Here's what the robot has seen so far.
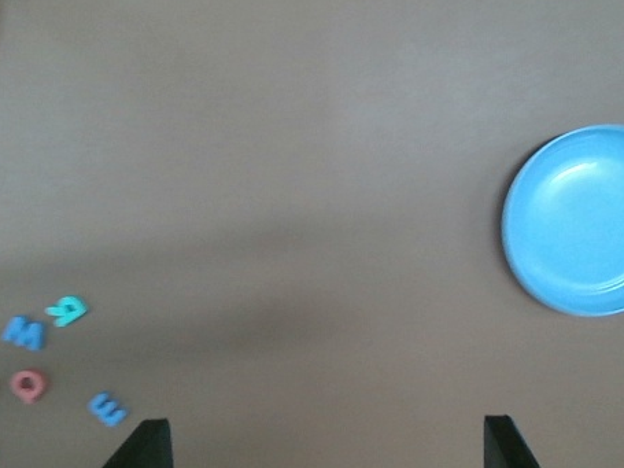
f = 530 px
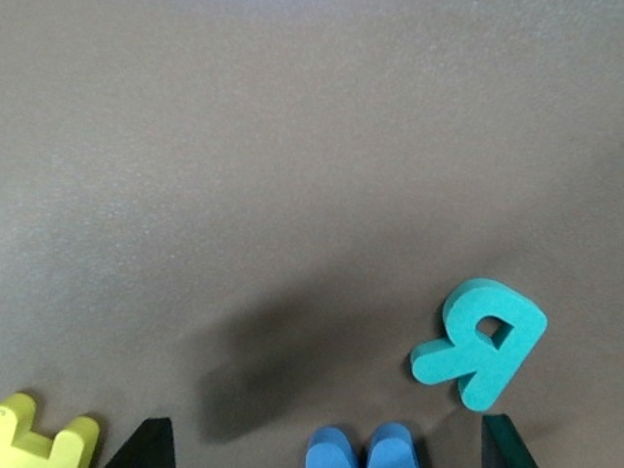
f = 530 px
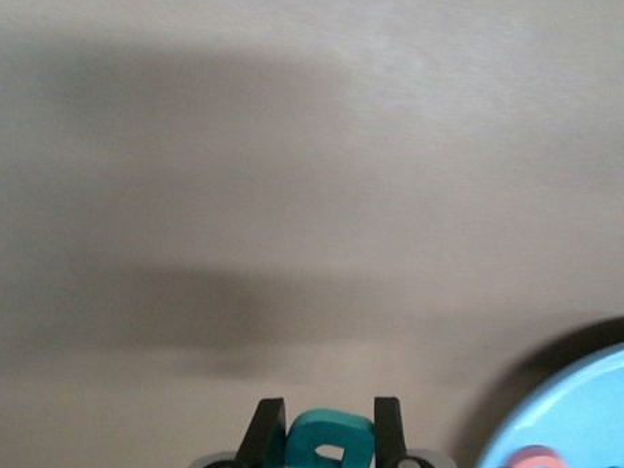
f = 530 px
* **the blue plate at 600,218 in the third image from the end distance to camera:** 531 millimetres.
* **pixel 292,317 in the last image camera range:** 238 millimetres.
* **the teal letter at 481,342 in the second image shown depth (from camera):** 140 millimetres.
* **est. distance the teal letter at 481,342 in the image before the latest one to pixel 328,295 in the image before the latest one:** 44 millimetres.
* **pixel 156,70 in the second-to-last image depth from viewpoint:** 144 millimetres.
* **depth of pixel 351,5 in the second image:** 135 millimetres.
